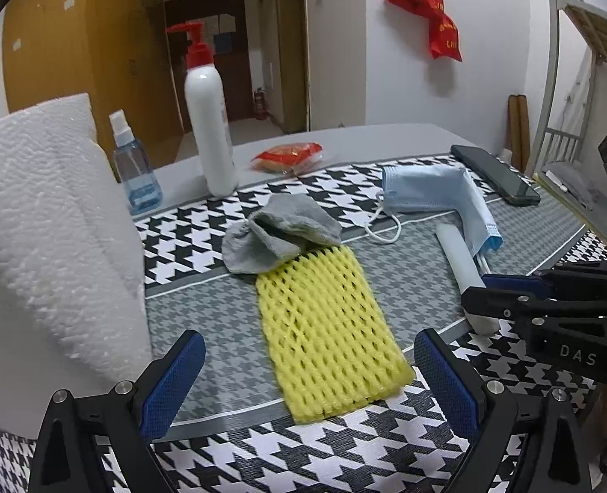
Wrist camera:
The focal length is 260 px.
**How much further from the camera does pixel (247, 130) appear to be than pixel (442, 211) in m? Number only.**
2.687

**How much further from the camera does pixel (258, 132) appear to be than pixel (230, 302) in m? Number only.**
2.628

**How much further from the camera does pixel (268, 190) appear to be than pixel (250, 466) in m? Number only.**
0.191

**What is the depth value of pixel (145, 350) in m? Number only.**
0.131

